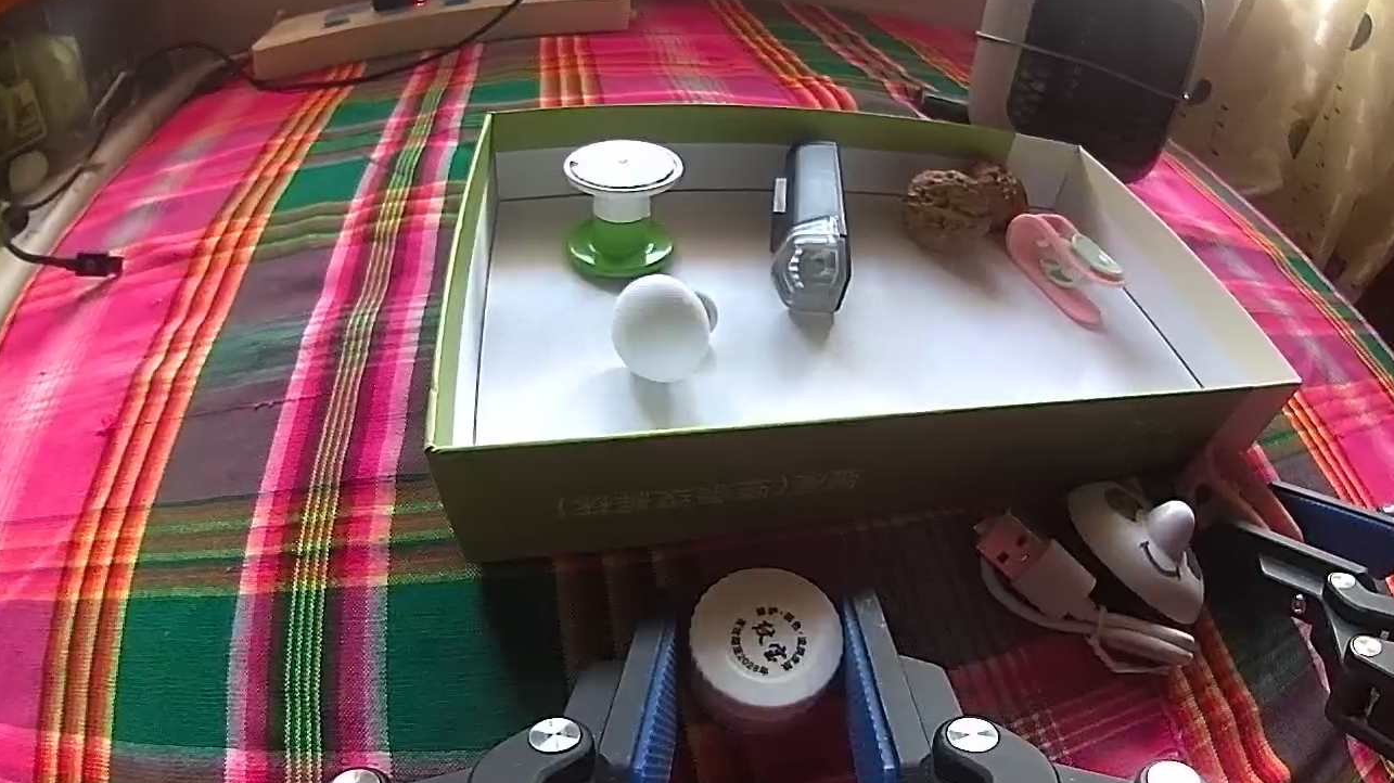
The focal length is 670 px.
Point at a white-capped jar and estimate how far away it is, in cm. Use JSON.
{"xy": [767, 655], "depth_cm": 10.9}
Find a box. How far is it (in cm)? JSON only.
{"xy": [870, 476], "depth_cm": 13.3}
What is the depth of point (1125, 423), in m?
0.143
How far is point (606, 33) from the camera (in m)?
0.362
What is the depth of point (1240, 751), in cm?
12.0
